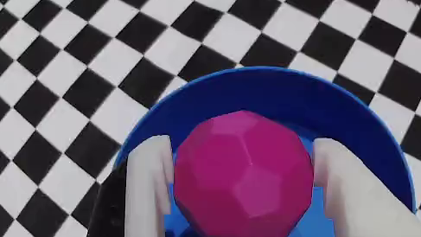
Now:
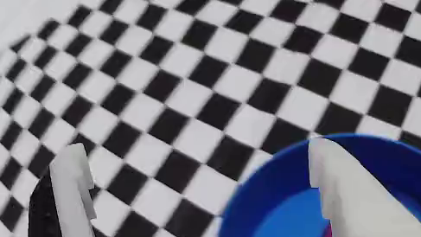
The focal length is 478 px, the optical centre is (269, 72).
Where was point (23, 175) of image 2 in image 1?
out of view
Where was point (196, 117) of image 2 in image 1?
[117, 37]
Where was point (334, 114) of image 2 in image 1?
[264, 47]
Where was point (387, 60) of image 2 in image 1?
out of view
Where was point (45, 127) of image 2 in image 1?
out of view
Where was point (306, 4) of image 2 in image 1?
out of view
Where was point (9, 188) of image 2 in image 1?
out of view
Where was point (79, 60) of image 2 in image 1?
out of view
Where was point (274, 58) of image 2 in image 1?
out of view
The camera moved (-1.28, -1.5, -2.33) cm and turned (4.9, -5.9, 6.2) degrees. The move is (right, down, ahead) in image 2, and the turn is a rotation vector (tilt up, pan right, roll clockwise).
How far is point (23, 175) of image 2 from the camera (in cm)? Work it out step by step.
Same point in image 1: out of view, so can't triangulate
Depth by eye: about 24.4 cm
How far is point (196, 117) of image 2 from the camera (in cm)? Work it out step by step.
Same point in image 1: (117, 37)
Lens distortion: too large to triangulate
Depth by eye: about 25.1 cm
